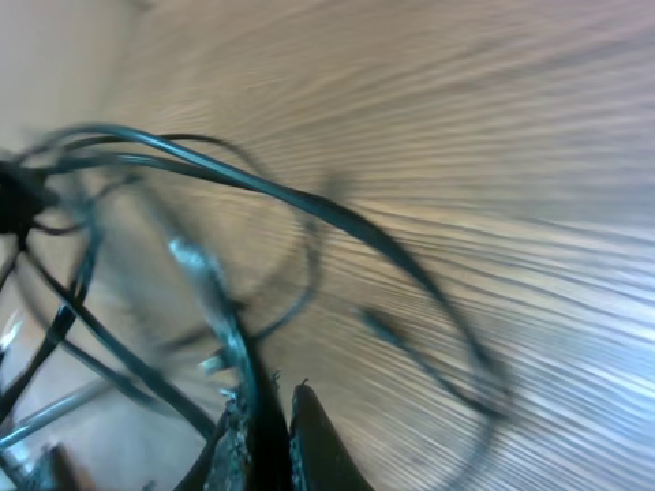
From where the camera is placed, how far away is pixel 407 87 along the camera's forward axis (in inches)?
13.42

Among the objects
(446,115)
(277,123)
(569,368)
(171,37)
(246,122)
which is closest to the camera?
(569,368)

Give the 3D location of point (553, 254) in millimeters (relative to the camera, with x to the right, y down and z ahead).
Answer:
(115, 5, 237)

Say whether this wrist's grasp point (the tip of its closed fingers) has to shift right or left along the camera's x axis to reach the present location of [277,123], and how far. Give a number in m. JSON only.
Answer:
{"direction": "left", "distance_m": 0.042}

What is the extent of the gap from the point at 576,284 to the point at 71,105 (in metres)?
0.958

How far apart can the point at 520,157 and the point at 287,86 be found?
26.5 cm

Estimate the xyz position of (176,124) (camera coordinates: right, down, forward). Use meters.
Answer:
(-0.213, -0.171, 0.608)

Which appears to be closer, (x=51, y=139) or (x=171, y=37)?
(x=171, y=37)

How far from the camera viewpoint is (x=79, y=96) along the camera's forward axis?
87.0 centimetres

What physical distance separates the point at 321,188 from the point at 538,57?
0.569 feet

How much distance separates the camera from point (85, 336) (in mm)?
589

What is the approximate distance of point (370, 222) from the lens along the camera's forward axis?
32.2 cm

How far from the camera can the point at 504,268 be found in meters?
0.251

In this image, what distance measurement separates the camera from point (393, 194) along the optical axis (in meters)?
0.317

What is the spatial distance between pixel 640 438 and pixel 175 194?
0.495 metres

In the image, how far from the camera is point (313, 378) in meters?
0.312

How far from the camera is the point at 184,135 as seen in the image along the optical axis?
579 millimetres

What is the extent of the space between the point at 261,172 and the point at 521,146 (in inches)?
9.55

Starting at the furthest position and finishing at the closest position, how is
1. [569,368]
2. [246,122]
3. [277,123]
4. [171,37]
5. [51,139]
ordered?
[51,139], [171,37], [246,122], [277,123], [569,368]

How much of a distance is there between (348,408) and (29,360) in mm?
680

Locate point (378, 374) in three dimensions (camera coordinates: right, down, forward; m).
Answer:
(0.031, 0.080, 0.279)

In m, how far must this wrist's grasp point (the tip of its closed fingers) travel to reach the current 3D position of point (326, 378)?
0.217

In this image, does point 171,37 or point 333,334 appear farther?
point 171,37

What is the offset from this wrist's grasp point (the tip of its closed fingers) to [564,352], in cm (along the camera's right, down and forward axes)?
(12.1, 1.7, 12.6)

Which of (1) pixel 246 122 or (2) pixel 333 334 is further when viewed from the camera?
(1) pixel 246 122

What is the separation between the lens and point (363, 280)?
1.018 ft

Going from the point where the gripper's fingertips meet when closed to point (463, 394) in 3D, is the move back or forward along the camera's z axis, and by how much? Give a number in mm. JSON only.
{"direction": "forward", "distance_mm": 148}
